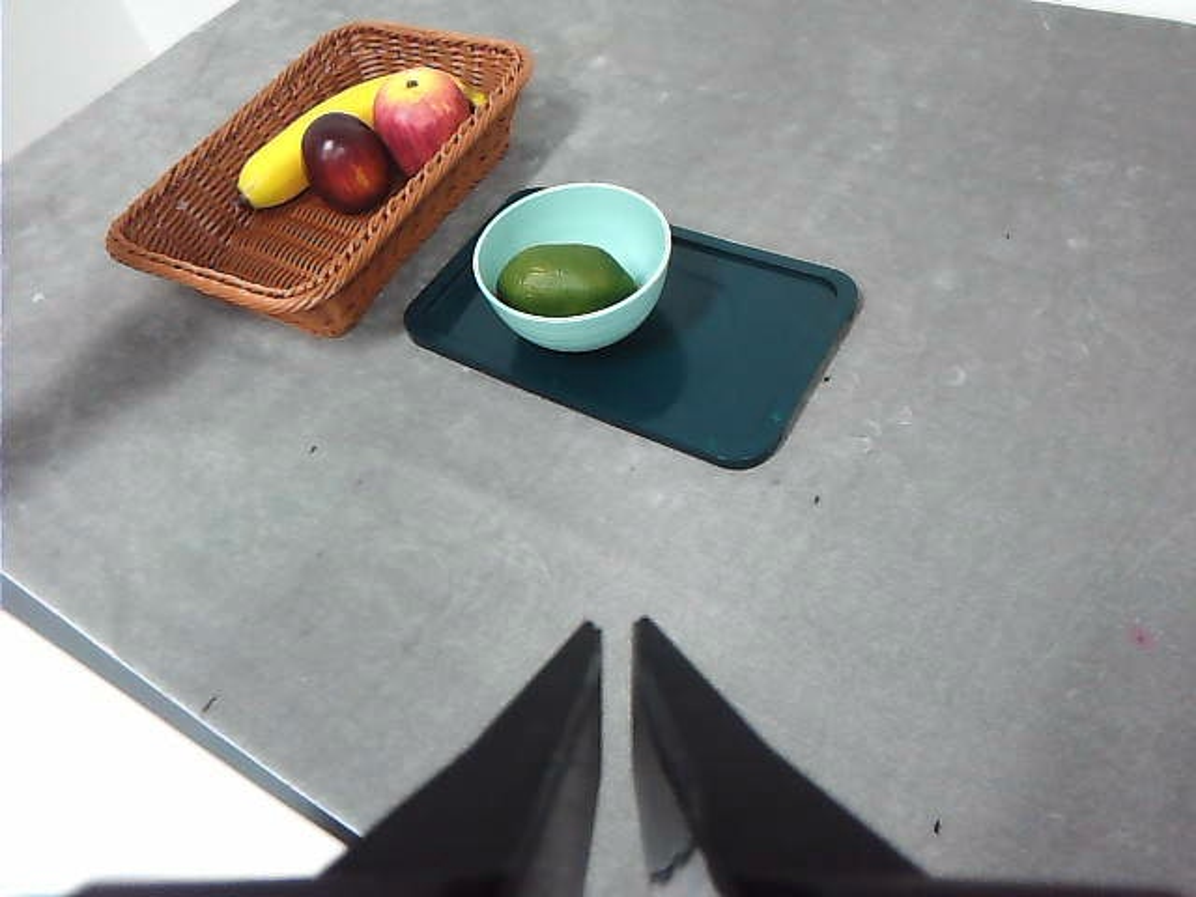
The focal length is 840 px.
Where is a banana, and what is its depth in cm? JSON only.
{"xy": [292, 154], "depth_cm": 60.9}
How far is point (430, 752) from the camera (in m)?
0.398
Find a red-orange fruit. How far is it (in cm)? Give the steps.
Pixel: (421, 116)
Edges: (385, 145), (453, 76)
Span in the image = √((453 - 385)² + (145 - 76)²) = 97 px
True span ≈ 7.1 cm
Distance from the camera = focal length · true span / span in the image = 840 · 7.1 / 97 = 61.5 cm
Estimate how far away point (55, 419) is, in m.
0.557
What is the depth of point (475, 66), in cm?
65.6
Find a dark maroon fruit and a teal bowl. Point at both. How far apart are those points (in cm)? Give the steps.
Dark maroon fruit: at (342, 157), depth ≈ 58.6 cm
Teal bowl: at (589, 212), depth ≈ 53.7 cm
Difference across the image ≈ 17.9 cm
Depth difference = 58.6 - 53.7 = 4.9 cm
Straight-line distance = √(difference across the image² + depth difference²) = √(17.9² + 4.9²) = 18.6 cm
